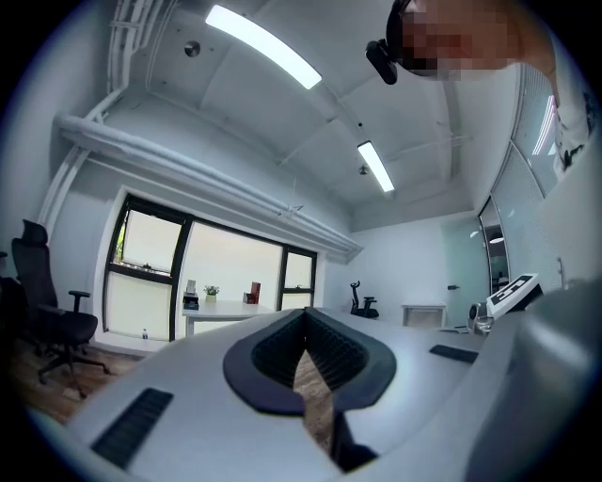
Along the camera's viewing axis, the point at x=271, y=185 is 2.17 metres out.
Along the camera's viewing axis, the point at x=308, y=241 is 2.79 metres out.
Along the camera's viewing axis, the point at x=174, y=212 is 1.47 metres out.
